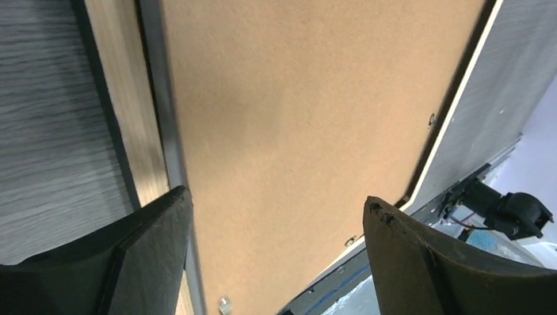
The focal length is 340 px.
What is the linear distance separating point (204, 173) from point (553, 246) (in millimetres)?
712

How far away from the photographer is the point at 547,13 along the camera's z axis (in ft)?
1.504

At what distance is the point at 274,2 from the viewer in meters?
0.153

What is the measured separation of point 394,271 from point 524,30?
480 mm

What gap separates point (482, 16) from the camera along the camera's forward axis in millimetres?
300

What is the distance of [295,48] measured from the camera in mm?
178

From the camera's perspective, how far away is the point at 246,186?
21.1 cm

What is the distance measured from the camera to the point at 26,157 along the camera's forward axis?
0.136 metres

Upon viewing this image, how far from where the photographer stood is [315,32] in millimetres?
180

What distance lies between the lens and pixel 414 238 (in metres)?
0.092

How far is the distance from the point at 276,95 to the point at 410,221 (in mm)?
104

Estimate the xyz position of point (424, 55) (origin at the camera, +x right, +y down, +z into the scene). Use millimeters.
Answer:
(118, -83, 272)

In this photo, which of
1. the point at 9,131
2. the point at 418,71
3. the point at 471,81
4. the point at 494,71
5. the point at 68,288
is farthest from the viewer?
the point at 494,71

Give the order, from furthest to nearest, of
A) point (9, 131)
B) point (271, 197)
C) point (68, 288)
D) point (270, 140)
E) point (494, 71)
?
1. point (494, 71)
2. point (271, 197)
3. point (270, 140)
4. point (9, 131)
5. point (68, 288)

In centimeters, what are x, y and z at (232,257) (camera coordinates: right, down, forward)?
(-3.3, 7.2, 24.7)

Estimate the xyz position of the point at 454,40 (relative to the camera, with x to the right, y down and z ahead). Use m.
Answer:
(0.154, -0.102, 0.294)

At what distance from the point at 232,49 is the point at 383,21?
0.113 m

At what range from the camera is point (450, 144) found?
501 millimetres

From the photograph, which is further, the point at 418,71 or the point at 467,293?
the point at 418,71

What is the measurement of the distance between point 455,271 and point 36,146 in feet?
0.492

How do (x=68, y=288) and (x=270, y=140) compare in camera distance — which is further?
(x=270, y=140)

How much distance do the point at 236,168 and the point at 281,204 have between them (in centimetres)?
6.7

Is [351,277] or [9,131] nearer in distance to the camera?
[9,131]
